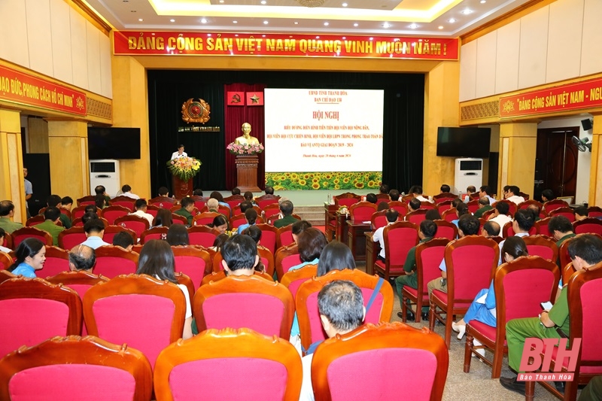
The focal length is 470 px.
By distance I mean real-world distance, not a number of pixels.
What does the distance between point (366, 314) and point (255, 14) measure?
28.7 ft

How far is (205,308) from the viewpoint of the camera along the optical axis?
225 cm

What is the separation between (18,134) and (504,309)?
7.02 meters

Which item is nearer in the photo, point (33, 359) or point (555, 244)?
point (33, 359)

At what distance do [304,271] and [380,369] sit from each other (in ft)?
4.29

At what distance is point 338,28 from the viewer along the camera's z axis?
10672 millimetres

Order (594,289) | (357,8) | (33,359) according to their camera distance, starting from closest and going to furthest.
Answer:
(33,359) < (594,289) < (357,8)

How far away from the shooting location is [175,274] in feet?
8.91

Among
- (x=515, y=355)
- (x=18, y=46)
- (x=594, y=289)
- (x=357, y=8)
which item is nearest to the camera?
(x=594, y=289)

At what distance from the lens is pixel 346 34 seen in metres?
11.0

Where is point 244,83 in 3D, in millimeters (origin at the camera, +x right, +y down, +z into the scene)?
(-1587, -3258, 13039)

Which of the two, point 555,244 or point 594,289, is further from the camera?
point 555,244

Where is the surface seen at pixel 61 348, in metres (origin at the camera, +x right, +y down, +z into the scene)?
(-0.69, 0.42, 1.34)

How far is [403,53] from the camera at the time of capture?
11.2 m

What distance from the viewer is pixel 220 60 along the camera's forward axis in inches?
431

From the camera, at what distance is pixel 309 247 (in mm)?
3037

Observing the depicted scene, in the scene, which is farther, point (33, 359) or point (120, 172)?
point (120, 172)

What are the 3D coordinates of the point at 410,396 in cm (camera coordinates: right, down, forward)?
(36, 65, 154)

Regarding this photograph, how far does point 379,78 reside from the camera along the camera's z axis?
12.2 meters

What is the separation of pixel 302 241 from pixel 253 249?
1.77 feet

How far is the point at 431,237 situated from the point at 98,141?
850cm

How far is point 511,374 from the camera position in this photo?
10.5ft

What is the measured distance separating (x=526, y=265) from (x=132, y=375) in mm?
2382
